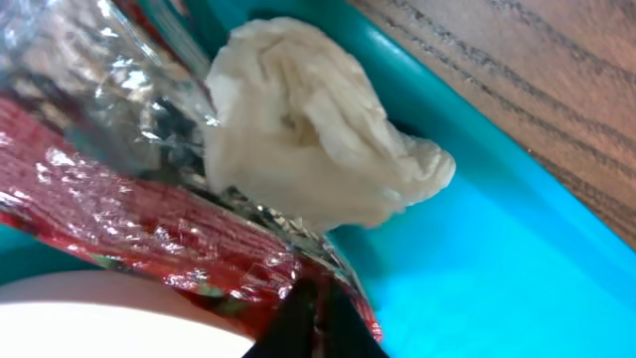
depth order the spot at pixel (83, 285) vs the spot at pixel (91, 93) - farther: The spot at pixel (83, 285)
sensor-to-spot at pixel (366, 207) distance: 7.7 centimetres
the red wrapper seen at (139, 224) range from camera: 7.7 centimetres
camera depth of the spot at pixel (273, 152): 7.3 centimetres
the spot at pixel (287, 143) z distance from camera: 7.3 centimetres
